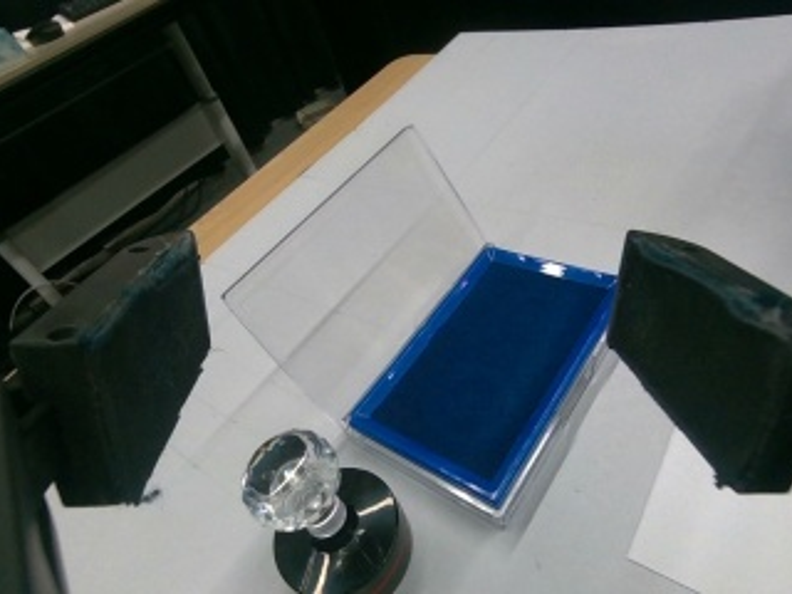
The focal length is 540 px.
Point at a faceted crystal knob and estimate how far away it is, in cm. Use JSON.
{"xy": [290, 478], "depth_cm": 17.8}
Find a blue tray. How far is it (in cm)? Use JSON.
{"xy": [459, 407], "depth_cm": 24.4}
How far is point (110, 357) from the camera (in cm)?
7.0
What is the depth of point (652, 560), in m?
0.19
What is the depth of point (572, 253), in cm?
31.1
